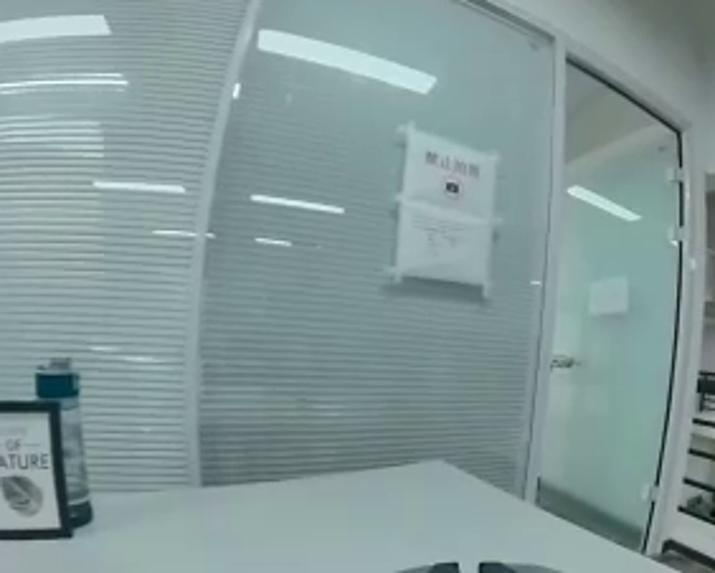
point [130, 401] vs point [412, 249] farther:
point [412, 249]
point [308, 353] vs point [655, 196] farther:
point [655, 196]
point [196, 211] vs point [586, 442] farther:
point [586, 442]
